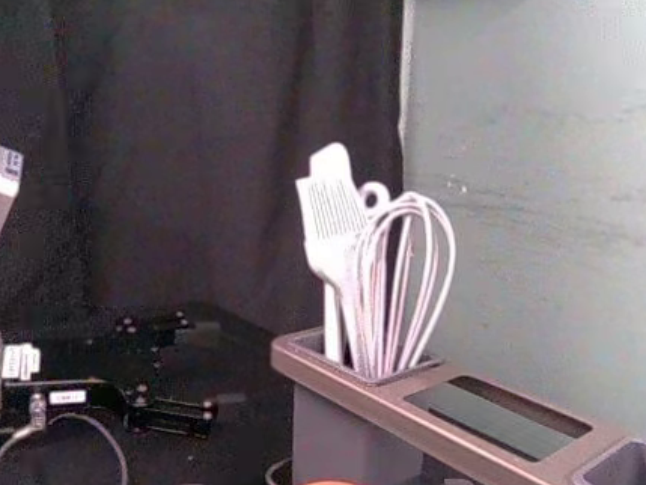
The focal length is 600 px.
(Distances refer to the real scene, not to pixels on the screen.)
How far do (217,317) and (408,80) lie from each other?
463 millimetres

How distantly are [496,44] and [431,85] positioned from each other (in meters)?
0.12

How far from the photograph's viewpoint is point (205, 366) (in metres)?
0.66

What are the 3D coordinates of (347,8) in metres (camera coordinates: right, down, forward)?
(0.033, -0.335, 0.878)

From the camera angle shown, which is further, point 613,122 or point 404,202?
point 613,122

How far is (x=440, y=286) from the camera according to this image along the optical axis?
0.95m

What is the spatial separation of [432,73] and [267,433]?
61.0 cm

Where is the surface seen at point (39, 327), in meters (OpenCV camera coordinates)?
(-0.376, 0.113, 0.757)

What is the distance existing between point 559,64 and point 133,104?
544mm

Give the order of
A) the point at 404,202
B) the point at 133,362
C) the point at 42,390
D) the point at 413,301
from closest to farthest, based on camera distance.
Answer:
1. the point at 404,202
2. the point at 42,390
3. the point at 133,362
4. the point at 413,301

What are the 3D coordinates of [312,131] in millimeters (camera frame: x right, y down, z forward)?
(-17, -165, 905)

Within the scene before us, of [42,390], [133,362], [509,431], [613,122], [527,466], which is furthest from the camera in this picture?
[509,431]

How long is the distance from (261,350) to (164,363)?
0.382 ft

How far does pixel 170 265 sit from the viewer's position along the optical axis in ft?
2.83

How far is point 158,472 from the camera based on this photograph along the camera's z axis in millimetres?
440

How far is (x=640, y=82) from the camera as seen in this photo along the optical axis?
2.300 ft

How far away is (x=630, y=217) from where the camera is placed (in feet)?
2.38

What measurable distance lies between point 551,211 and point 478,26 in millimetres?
272

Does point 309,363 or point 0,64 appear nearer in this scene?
point 309,363

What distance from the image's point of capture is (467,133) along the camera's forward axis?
874 millimetres

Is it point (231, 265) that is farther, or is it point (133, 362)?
point (231, 265)

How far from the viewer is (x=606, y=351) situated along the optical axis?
0.76 meters

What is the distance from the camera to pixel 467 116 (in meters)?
0.87
